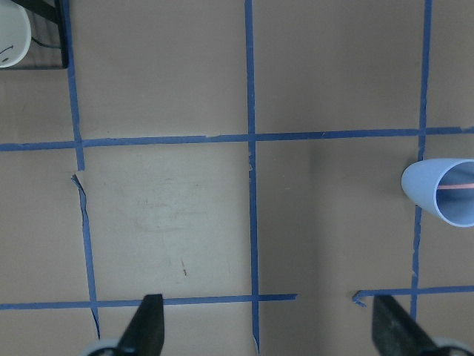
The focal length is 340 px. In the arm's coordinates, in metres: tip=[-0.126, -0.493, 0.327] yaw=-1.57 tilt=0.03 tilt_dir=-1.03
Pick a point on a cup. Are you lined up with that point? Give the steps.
Cup: pixel (443, 192)
Spot straight below the gripper: (243, 197)
Error right in the image ≈ 0.276 m
Error up in the image ≈ 0.004 m
Image right, in the arm's axes = (cos(yaw), sin(yaw)) = (cos(-1.57), sin(-1.57)) = (0.001, -1.000)
Image up, in the arm's axes = (-sin(yaw), cos(yaw)) = (1.000, 0.001)
Move = error right * image right + error up * image up = 0.276 * (0.001, -1.000) + 0.004 * (1.000, 0.001) = (0.004, -0.276) m
Target = tip + move = (-0.126, -0.493) + (0.004, -0.276) = (-0.122, -0.769) m
Length of the move = sqrt(0.004^2 + (-0.276)^2) = 0.276 m
Lined up (within 0.02 m)? 0.276 >= 0.02, so no
